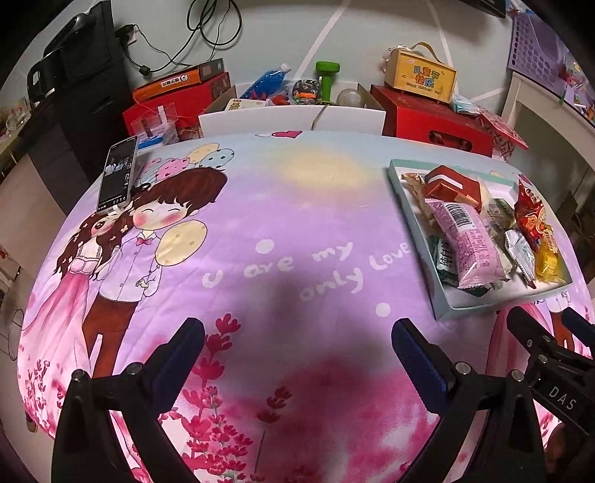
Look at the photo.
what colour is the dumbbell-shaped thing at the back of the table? It's green.
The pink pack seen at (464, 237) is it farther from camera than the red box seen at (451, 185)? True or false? false
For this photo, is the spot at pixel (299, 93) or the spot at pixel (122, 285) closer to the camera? the spot at pixel (122, 285)
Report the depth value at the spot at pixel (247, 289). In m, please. 0.204m
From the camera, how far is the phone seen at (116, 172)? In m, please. 0.295m
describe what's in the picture A gripper reaches over a table with a pink and purple cartoon-couple cover, with a tray of wrapped snacks on the right, a phone on the left and boxes along the back.
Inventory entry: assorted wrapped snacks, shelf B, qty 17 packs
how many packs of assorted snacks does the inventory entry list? The entry lists 17 packs.
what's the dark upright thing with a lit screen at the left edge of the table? a phone
